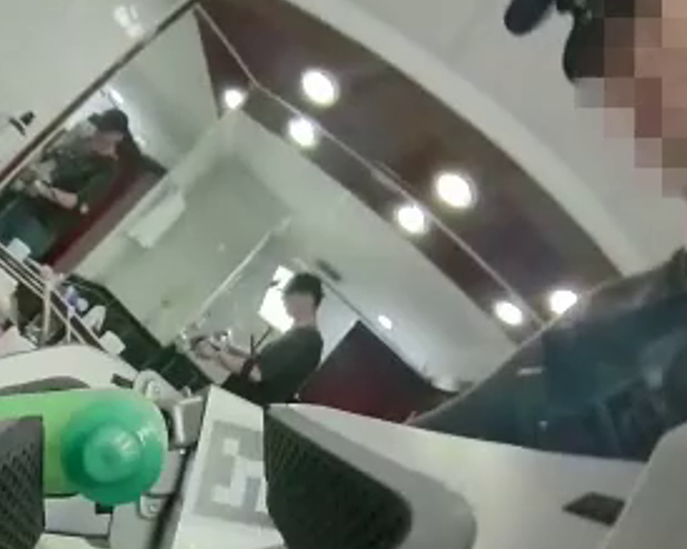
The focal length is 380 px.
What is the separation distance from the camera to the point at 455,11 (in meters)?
0.89

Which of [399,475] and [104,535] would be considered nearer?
[399,475]

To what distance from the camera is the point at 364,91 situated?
106.3 cm

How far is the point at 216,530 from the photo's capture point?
0.18 meters

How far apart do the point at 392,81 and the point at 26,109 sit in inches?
39.80

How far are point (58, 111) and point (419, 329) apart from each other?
2406 mm

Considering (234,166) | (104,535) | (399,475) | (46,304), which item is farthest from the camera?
(234,166)

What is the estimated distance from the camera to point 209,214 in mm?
2421

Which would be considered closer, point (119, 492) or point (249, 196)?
point (119, 492)

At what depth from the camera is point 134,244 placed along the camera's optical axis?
214.7cm

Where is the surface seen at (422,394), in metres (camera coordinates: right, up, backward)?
(0.539, -0.776, -2.693)

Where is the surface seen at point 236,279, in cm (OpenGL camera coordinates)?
(-70.6, -4.3, -258.1)

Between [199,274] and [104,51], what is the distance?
1753 millimetres

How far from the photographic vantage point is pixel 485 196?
3.736 ft

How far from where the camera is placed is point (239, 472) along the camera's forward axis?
199mm

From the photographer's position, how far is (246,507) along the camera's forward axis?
193 mm

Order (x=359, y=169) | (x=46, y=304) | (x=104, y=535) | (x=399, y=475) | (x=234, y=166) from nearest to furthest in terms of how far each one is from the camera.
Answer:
(x=399, y=475)
(x=104, y=535)
(x=46, y=304)
(x=359, y=169)
(x=234, y=166)

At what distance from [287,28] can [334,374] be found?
2.05 metres

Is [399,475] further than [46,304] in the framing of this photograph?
No

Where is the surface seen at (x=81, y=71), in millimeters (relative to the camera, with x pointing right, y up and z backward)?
(-663, 565, -769)

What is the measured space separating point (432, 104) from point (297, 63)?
0.42 meters

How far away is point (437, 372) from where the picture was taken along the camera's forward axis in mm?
2723

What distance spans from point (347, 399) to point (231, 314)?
3.055ft
